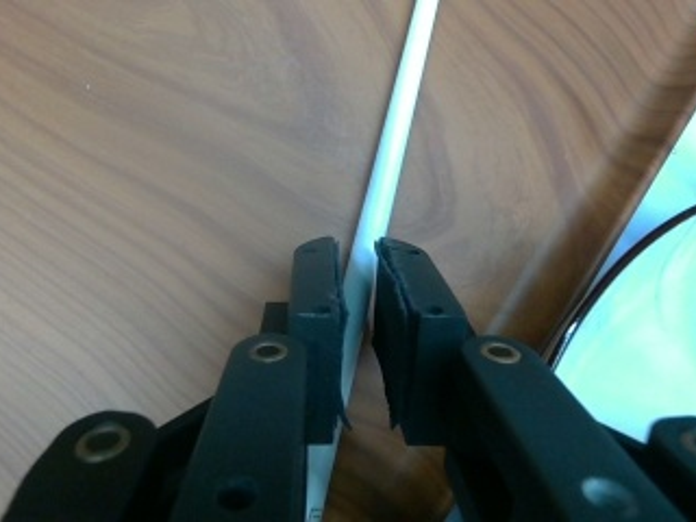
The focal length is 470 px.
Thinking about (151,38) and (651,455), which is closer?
(651,455)

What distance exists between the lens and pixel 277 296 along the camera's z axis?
11.0cm

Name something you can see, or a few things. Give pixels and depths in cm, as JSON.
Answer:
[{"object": "white plate", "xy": [681, 316], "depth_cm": 12.4}, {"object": "brown wooden tray", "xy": [72, 164], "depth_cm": 10.3}, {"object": "thin white chopstick", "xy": [399, 131], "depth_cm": 12.1}]

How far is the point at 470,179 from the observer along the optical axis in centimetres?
12.6

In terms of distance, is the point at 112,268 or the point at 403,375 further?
the point at 112,268

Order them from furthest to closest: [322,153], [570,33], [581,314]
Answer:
[570,33]
[322,153]
[581,314]

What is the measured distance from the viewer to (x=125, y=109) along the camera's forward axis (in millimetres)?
108

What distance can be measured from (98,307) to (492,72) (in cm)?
11.7

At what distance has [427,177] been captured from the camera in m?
0.123

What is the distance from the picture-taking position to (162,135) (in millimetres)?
109

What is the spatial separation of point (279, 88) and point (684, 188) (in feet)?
0.397

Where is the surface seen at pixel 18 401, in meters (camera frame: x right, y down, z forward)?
(-0.070, 0.030, 0.095)

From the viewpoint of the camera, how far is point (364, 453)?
110mm

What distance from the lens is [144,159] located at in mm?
107

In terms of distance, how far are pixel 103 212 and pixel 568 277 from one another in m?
0.116

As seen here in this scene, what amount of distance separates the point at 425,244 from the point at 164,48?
8.0 centimetres

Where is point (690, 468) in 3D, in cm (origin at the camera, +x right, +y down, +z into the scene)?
(3.7, 2.3, 5.4)

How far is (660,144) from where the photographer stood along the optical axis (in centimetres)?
13.3
